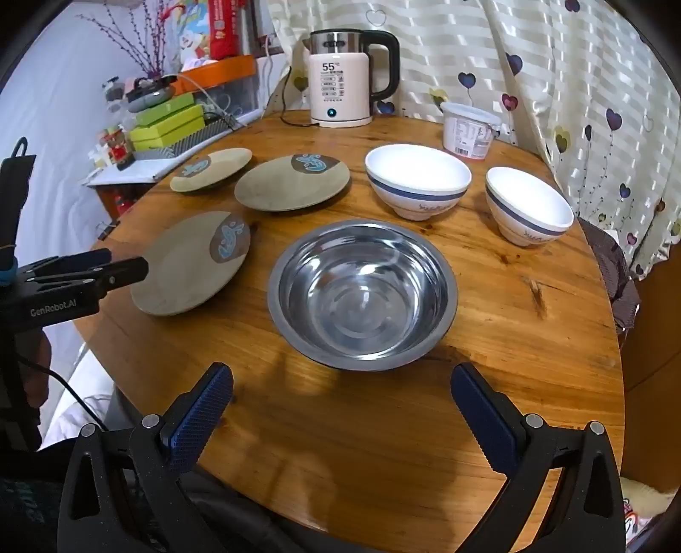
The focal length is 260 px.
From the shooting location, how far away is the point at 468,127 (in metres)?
0.337

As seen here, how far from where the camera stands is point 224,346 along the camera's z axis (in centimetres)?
18.8

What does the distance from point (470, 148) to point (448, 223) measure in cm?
22.3

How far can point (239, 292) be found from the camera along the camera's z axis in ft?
0.729

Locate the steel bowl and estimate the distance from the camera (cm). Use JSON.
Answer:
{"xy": [362, 293], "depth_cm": 21.0}

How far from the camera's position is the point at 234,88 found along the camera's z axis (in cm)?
59.2

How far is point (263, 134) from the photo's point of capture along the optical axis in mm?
499

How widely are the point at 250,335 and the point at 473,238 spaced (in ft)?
0.789

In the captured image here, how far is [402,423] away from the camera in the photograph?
0.488 ft

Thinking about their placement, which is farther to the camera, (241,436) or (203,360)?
(203,360)

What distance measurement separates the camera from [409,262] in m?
0.201

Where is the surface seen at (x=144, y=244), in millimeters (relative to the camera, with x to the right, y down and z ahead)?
(-268, -61, 281)

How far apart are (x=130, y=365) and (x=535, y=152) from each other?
2.892ft

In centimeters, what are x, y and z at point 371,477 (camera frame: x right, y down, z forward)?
(1.9, 11.4, 12.8)

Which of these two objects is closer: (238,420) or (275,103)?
(238,420)

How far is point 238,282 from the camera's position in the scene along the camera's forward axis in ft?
0.749

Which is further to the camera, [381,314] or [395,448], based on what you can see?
[381,314]

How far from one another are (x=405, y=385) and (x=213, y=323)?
16.0cm
